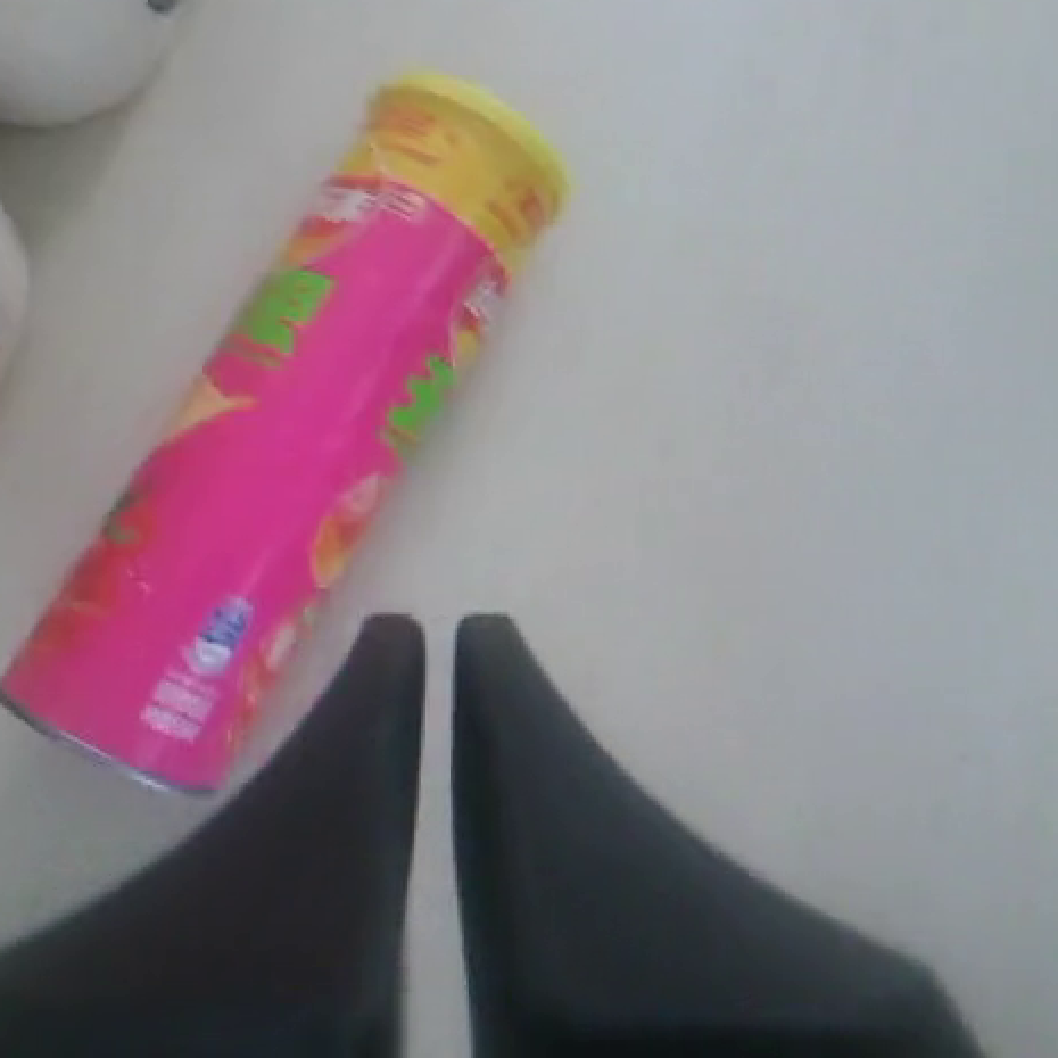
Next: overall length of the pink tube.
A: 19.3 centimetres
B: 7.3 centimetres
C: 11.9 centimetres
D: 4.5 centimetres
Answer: A: 19.3 centimetres
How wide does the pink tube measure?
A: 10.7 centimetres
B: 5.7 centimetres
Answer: B: 5.7 centimetres
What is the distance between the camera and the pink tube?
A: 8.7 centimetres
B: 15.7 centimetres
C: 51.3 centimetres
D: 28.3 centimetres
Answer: D: 28.3 centimetres
